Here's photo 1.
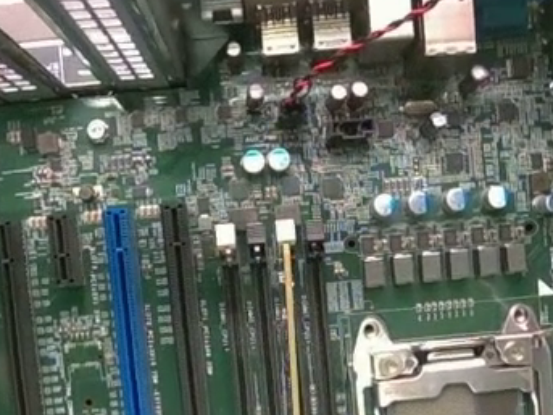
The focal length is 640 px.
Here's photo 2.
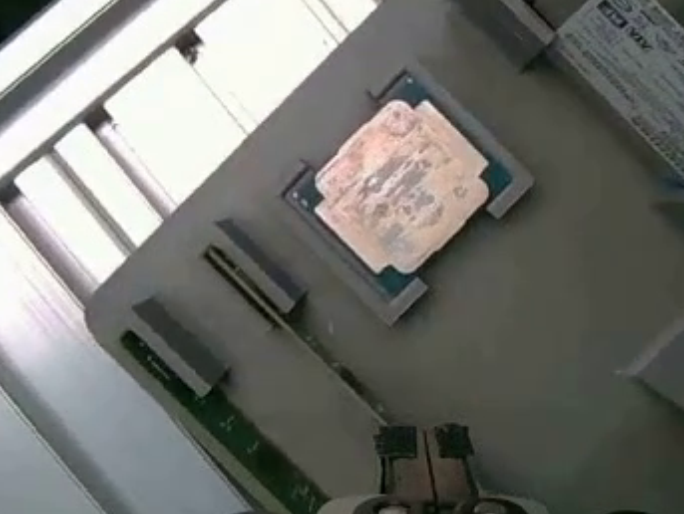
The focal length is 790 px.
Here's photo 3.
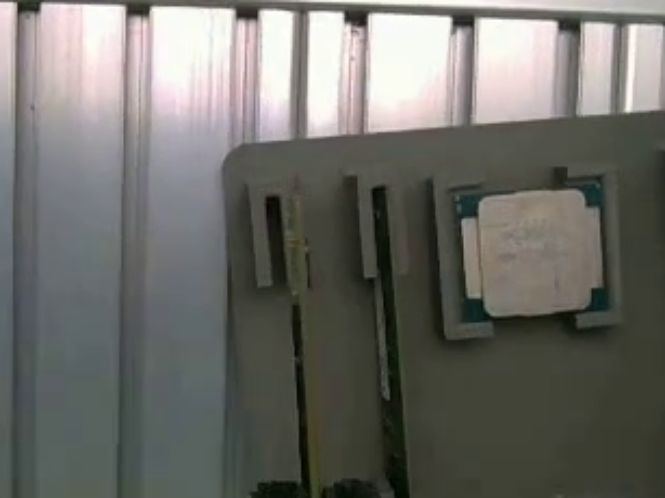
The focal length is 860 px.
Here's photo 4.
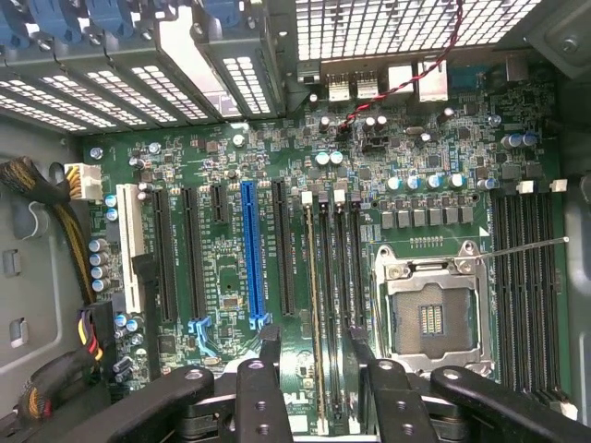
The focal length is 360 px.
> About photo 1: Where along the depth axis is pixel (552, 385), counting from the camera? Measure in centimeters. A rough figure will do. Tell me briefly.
The z-distance from the camera to pixel (552, 385) is 23 cm.
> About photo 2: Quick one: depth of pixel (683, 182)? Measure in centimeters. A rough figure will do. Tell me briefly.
Pixel (683, 182) has a depth from the camera of 23 cm.
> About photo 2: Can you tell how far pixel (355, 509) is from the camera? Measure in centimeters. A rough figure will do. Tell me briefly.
Pixel (355, 509) sits 11 cm from the camera.
